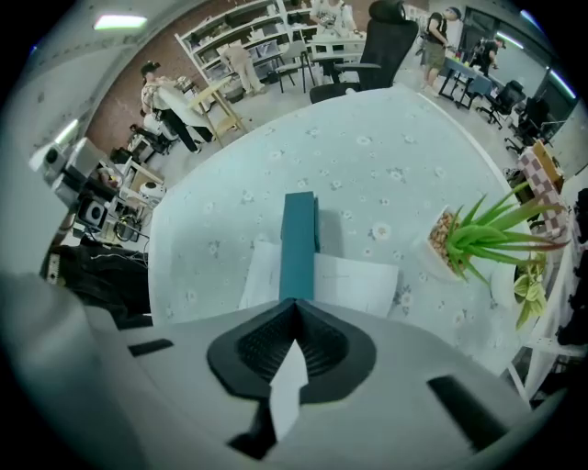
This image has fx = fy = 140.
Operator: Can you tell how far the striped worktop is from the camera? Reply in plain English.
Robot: I'd need a view that shows the striped worktop, and this one doesn't.
